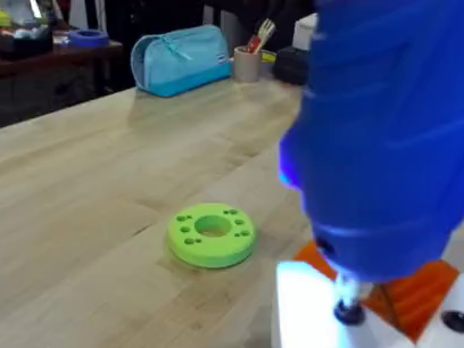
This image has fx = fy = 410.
How broad is the blue pouch near (179, 58)? In cm, please. Roughly is fine.
11
will need to grip the lime-green disc near (212, 234), how wide is it
In cm, please. Roughly is fine.
9
Which is the closer of the two, the lime-green disc near (212, 234) or the blue pouch near (179, 58)?
lime-green disc
